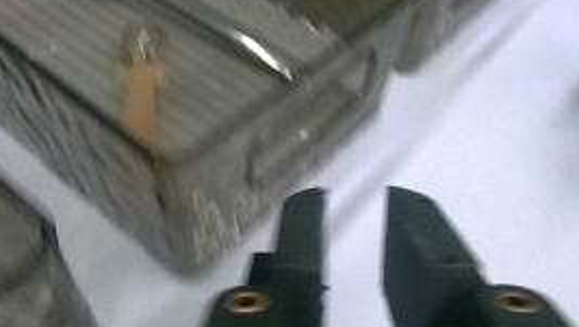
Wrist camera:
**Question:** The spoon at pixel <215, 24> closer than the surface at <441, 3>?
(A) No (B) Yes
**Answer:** A

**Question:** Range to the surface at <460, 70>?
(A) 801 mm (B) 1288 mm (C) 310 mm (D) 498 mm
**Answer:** C

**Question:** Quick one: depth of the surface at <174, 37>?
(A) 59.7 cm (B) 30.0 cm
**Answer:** B

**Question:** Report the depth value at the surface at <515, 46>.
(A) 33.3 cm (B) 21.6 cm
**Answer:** A

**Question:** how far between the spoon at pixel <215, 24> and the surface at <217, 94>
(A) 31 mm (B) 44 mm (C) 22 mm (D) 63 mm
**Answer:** D

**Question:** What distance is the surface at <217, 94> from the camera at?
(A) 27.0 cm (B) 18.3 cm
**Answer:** A

